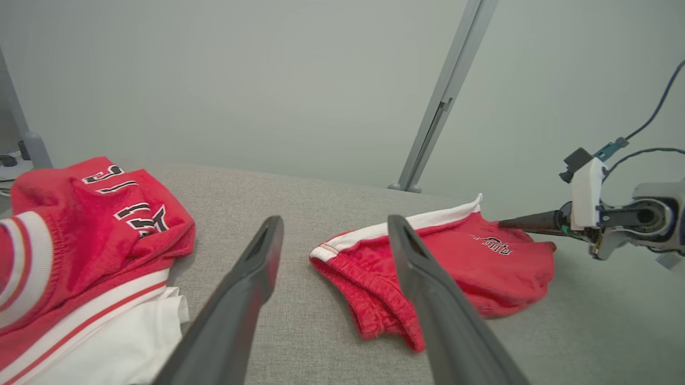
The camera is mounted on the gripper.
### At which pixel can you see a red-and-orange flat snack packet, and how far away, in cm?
This photo doesn't show any red-and-orange flat snack packet.

### What's the range from the camera to the point at 155,122? Use cm.
60.7 cm.

